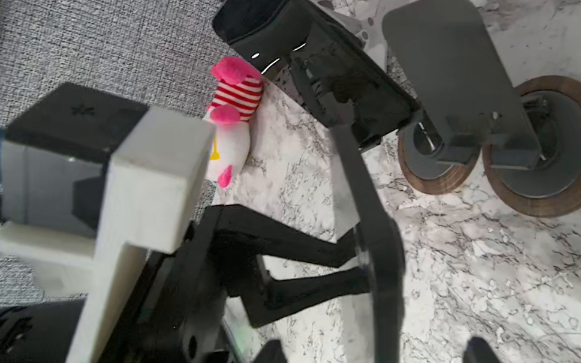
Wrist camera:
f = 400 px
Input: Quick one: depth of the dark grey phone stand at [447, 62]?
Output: 20.1 centimetres.
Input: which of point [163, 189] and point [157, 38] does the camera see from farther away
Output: Point [157, 38].
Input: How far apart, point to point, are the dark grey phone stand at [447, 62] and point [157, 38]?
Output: 67.0 centimetres.
